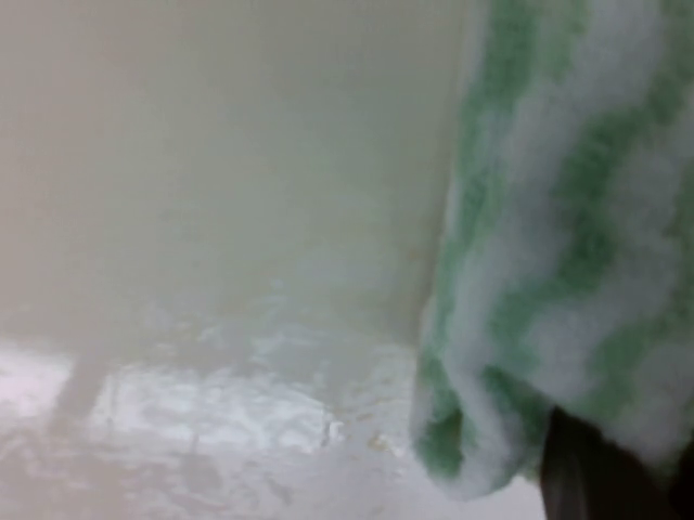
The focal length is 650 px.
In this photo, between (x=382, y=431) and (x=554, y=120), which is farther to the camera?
(x=382, y=431)

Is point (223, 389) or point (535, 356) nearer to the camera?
point (535, 356)

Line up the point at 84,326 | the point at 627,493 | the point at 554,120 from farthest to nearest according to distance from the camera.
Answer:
the point at 84,326 → the point at 554,120 → the point at 627,493

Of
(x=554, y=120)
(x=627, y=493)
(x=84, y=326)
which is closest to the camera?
(x=627, y=493)

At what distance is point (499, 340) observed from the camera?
12.0 centimetres

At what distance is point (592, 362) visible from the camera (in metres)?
0.115

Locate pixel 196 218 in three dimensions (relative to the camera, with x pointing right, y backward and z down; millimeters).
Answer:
(-28, -131, -10)

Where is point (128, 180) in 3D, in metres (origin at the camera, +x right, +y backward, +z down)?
(-0.040, -0.127, -0.017)

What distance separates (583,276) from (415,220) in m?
0.034

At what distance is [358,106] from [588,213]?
4.6 centimetres

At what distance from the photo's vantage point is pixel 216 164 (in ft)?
0.421

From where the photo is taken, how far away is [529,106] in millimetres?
111

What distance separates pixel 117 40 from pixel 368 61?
1.73 inches

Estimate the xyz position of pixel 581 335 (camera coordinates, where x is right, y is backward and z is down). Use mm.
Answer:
(42, -115, 12)

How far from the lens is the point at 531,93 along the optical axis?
11.1cm

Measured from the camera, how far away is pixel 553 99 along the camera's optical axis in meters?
0.110

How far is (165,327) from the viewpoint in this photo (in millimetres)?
143

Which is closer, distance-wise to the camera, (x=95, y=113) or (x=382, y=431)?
(x=95, y=113)

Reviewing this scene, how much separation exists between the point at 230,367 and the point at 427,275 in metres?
0.049

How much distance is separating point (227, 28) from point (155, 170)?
0.030 metres

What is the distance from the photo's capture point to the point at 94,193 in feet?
0.419

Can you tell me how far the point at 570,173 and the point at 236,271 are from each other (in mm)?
68

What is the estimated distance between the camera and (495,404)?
124 millimetres
